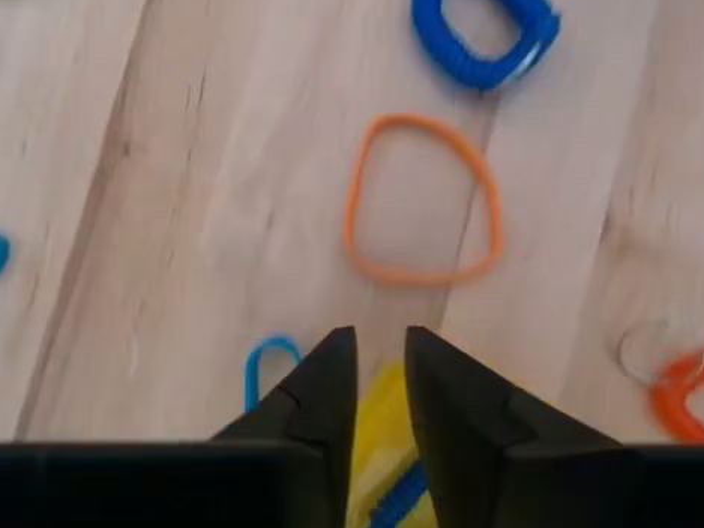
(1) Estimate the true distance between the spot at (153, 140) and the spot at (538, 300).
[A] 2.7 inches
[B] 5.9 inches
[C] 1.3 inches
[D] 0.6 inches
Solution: [B]
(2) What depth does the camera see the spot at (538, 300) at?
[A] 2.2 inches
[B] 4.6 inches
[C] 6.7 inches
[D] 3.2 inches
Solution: [C]
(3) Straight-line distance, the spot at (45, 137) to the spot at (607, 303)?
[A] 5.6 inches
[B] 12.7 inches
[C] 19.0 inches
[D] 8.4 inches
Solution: [D]
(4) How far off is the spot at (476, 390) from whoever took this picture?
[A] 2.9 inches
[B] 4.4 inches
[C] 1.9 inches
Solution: [A]
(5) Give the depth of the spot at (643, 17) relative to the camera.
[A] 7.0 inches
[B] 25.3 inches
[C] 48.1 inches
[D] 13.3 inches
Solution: [A]
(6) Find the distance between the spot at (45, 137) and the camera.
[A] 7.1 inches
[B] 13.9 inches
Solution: [A]
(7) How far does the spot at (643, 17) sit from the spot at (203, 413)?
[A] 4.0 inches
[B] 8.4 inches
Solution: [B]
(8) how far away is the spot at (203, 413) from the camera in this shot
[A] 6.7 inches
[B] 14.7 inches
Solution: [A]
